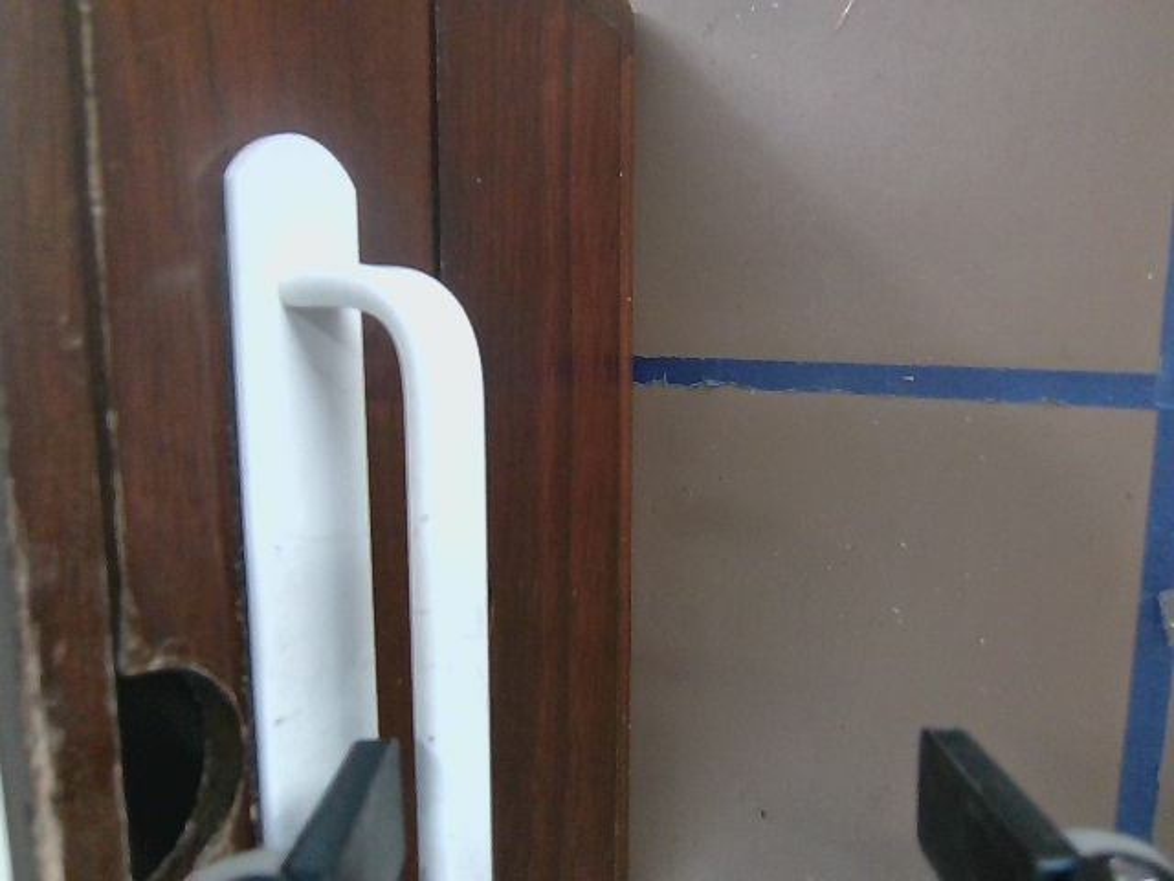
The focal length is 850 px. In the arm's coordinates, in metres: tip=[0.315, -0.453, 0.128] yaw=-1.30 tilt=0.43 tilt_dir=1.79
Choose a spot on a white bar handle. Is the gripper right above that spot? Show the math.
White bar handle: pixel (431, 553)
Going straight down, the gripper lands at: (795, 588)
Error right in the image ≈ -0.022 m
Error up in the image ≈ 0.044 m
Image right, in the arm's axes = (cos(yaw), sin(yaw)) = (cos(-1.30), sin(-1.30)) = (0.267, -0.964)
Image up, in the arm's axes = (-sin(yaw), cos(yaw)) = (0.964, 0.267)
Move = error right × image right + error up × image up = -0.022 × (0.267, -0.964) + 0.044 × (0.964, 0.267) = (0.037, 0.033) m
New position = tip + move = (0.315, -0.453) + (0.037, 0.033) = (0.352, -0.420) m
Distance to move = √(0.037² + 0.033²) = 0.050 m
Lined up (within 0.02 m)? 0.050 ≥ 0.02, so no
